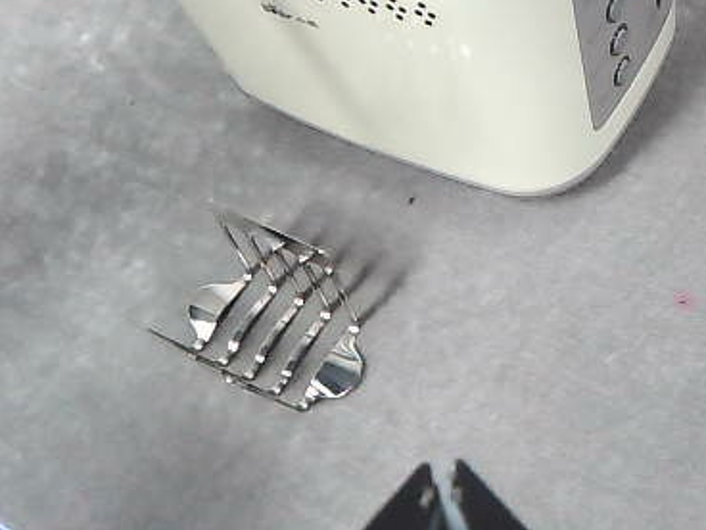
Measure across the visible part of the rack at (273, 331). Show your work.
Physical size ≈ 8.6 cm
Opposite edges: (243, 386), (307, 242)
Size in pixels = √((307 - 243)² + (386 - 242)²) = 158 px
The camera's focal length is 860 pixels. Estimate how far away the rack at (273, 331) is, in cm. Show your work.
Depth = focal length · physical size / size in pixels = 860 · 8.6 / 158 = 46.8 cm
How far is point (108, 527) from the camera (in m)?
0.441
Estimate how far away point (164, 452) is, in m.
0.452
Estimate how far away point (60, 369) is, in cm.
48.9
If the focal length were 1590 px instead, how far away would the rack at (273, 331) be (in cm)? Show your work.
Depth = focal length · physical size / size in pixels = 1590 · 8.6 / 158 = 86.5 cm
